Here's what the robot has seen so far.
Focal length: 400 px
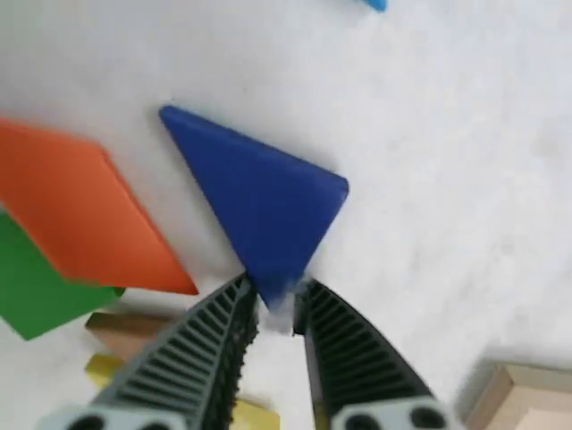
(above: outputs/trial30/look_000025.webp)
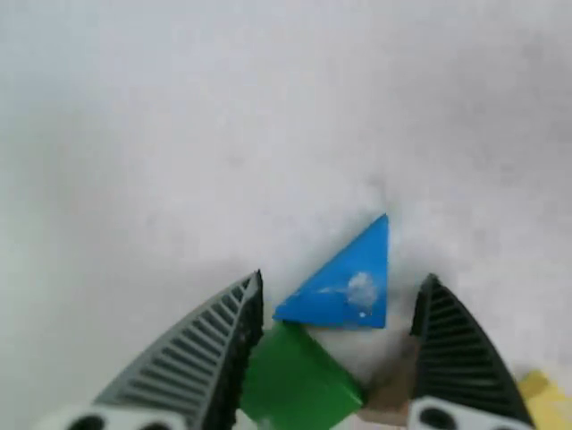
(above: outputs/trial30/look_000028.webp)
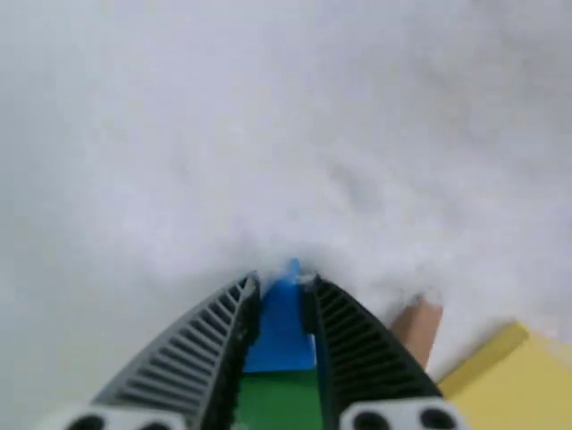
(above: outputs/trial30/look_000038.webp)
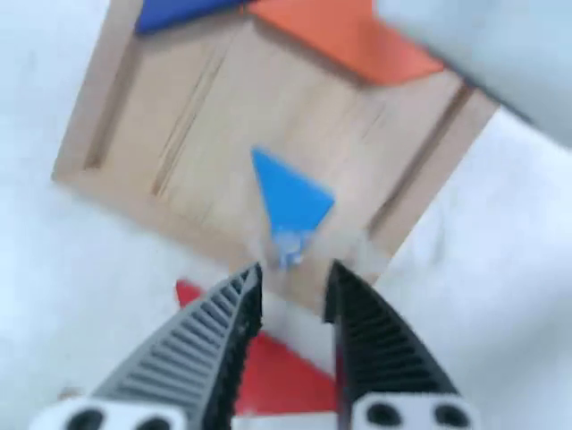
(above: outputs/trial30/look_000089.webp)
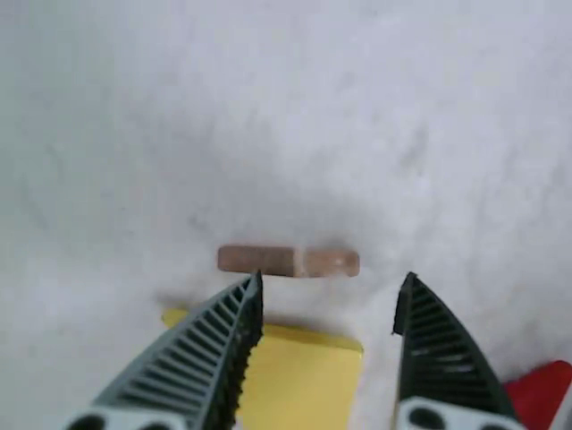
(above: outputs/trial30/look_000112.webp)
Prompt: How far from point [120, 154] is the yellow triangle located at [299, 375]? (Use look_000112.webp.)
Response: around 9.2 centimetres

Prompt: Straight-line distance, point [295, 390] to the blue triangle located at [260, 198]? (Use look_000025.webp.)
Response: around 7.6 centimetres

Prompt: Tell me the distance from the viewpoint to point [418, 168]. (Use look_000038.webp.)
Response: around 10.3 centimetres

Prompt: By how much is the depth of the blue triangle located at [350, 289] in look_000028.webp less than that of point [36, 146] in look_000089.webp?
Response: 4.0 centimetres

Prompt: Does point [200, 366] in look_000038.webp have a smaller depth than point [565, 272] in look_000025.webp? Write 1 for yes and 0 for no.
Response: 1

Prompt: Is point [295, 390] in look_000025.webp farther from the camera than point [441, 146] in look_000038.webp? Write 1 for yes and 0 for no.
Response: 1

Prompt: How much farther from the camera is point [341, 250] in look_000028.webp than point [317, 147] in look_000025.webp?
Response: 2.1 centimetres

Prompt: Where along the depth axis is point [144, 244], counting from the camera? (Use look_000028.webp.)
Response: around 13.2 centimetres

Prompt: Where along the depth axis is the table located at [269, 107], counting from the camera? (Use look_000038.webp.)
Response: around 9.6 centimetres

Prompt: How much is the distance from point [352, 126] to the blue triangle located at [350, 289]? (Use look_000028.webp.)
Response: around 4.5 centimetres

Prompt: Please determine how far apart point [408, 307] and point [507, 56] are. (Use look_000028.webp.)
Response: around 7.3 centimetres

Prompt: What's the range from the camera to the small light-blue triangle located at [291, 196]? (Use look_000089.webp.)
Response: around 15.0 centimetres

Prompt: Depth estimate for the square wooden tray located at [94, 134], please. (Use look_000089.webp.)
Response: around 15.0 centimetres

